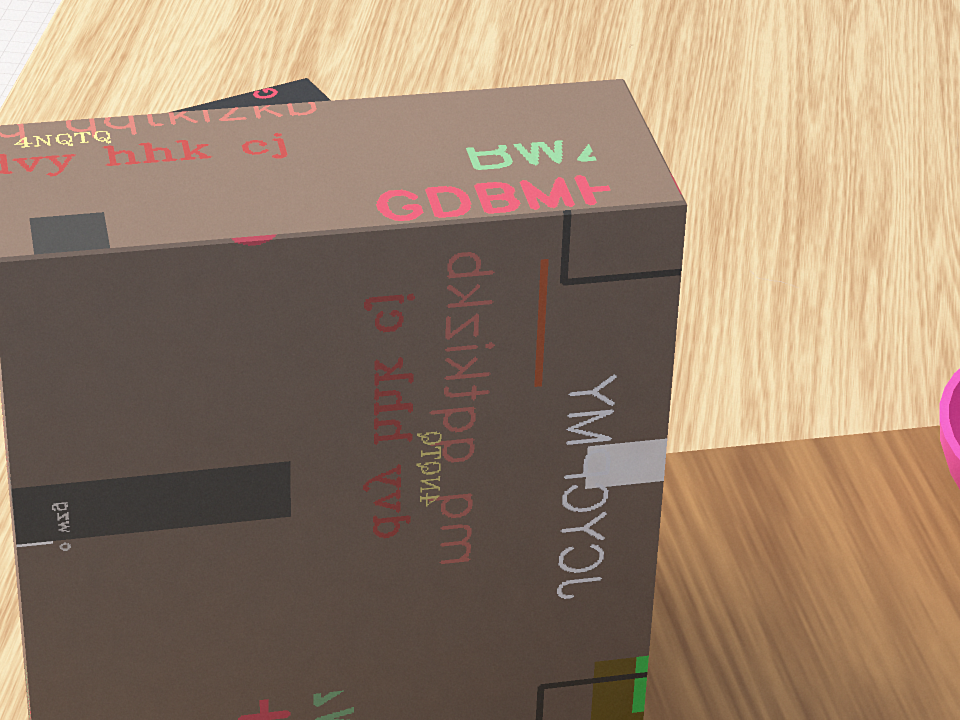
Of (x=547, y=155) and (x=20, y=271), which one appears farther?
(x=547, y=155)

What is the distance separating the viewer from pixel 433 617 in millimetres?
697

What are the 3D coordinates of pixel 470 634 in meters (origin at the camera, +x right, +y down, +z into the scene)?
(-0.002, 0.070, 0.702)

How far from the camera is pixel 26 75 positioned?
43.16 inches

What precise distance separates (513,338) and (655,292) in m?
0.04

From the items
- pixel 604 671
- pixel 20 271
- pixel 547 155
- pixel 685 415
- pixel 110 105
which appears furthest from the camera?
pixel 110 105

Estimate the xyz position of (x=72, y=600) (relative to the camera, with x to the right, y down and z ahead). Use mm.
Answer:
(-100, 59, 670)

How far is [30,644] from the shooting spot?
67.5 cm

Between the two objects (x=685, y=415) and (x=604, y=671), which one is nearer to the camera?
(x=604, y=671)

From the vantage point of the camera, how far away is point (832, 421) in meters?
0.92

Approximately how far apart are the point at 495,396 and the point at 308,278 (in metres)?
0.06

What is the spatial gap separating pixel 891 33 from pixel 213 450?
0.57m

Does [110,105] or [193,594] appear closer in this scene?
[193,594]

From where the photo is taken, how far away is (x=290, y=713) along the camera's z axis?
70.5cm

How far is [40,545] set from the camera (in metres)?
0.66

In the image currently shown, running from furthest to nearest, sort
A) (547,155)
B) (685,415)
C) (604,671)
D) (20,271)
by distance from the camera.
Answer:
(685,415), (604,671), (547,155), (20,271)

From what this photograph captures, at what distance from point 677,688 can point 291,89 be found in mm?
208

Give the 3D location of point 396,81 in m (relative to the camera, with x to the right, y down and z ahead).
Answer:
(-0.034, -0.112, 1.101)

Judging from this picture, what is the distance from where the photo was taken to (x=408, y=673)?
2.315ft

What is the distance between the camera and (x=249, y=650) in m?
0.69

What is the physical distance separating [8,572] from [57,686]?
16.2 centimetres

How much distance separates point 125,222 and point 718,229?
42.7cm

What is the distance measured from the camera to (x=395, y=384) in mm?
652
